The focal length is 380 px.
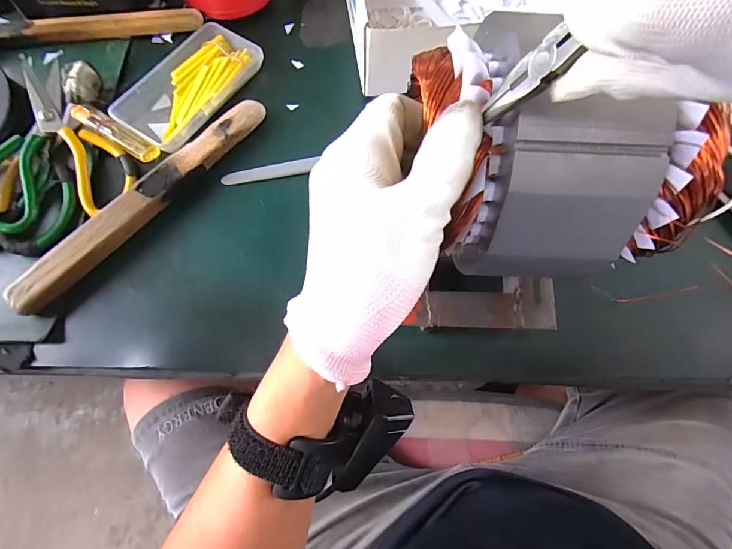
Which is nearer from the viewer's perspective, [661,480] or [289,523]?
[289,523]

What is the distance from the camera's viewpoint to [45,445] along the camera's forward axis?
101.1 centimetres

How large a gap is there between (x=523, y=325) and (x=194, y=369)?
281mm

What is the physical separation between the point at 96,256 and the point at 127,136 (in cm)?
12.9

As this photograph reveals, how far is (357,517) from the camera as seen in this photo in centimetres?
39.7

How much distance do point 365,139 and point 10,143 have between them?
1.290 feet

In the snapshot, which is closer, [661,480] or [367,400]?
[367,400]

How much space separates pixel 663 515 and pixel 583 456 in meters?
0.09

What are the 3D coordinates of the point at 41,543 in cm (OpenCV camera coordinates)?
(-76.9, 63.5, 89.5)

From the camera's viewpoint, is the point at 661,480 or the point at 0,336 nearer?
the point at 0,336

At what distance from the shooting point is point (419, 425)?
0.50m

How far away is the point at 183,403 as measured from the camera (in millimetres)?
419

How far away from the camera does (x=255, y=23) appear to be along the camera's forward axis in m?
0.45

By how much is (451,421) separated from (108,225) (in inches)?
17.78

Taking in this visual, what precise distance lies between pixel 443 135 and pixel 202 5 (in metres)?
0.43

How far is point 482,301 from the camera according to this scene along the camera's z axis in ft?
1.03

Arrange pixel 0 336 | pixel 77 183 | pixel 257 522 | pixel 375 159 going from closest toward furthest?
1. pixel 375 159
2. pixel 257 522
3. pixel 0 336
4. pixel 77 183

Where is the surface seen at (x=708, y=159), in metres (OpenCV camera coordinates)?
(0.171, -0.057, 0.189)

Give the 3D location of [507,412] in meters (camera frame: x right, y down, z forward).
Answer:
(0.194, 0.189, 0.520)

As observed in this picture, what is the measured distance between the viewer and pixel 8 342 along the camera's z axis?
322 millimetres

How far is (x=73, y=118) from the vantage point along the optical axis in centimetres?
37.7

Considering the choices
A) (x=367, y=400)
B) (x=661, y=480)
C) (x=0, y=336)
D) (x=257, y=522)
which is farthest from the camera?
(x=661, y=480)

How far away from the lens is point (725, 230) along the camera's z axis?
37.6 cm
